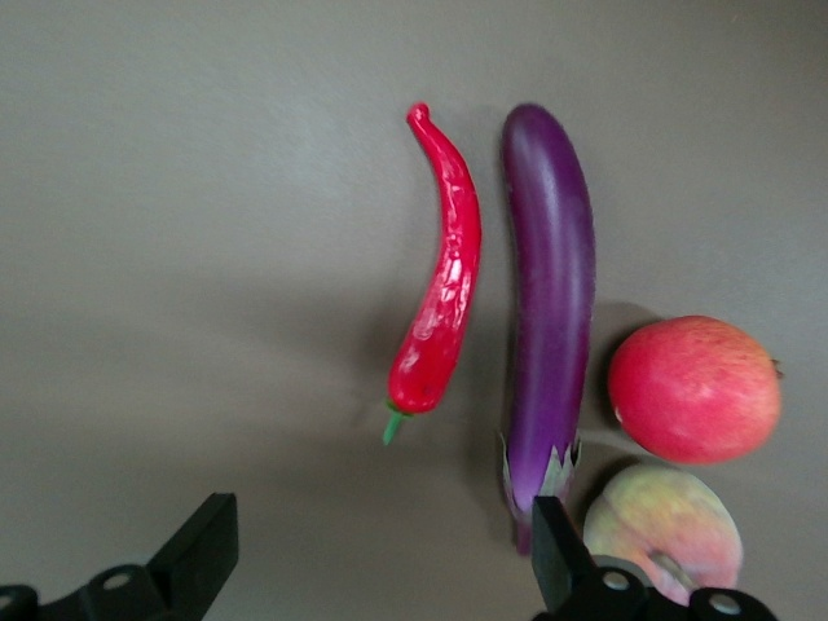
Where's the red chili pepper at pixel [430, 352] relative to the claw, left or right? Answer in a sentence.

Compared with the jaws, the red chili pepper at pixel [430, 352] is off to the right.

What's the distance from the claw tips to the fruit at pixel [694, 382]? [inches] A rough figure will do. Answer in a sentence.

The gap from the gripper tips to the fruit at pixel [694, 382] is around 6 in.

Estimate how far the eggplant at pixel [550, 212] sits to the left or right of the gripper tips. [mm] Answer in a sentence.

The horizontal offset in the image from the tool tip to the eggplant at pixel [550, 212] is 75 mm to the right.

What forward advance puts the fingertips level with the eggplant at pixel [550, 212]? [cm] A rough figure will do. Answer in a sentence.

Measured along the approach axis, the fingertips are short of the eggplant at pixel [550, 212] by 9 cm.

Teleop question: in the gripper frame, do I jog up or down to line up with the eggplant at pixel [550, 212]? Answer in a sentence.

In the tool frame, the vertical direction toward the eggplant at pixel [550, 212] is up.

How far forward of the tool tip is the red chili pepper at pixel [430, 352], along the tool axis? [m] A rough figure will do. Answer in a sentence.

Projected onto the approach axis, the distance from the fingertips to the red chili pepper at pixel [430, 352] comes to 0.10 m.

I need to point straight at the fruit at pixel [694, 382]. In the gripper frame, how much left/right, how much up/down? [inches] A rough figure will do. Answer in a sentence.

To line the gripper up with the fruit at pixel [694, 382] in its own frame, it should move 5 in to the right and 1 in up.

